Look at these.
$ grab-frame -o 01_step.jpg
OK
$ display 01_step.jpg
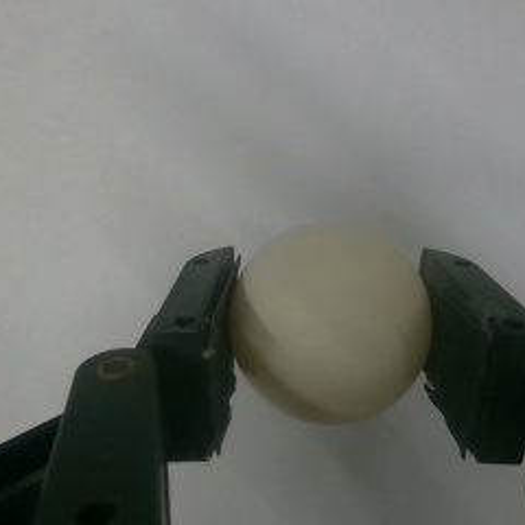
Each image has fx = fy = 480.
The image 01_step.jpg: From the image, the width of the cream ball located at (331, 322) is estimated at 3.7 centimetres.
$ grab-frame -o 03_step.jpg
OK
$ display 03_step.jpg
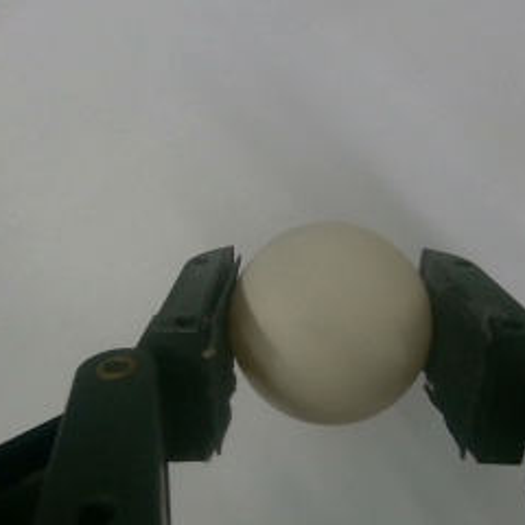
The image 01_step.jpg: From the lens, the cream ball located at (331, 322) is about 8.3 centimetres away.
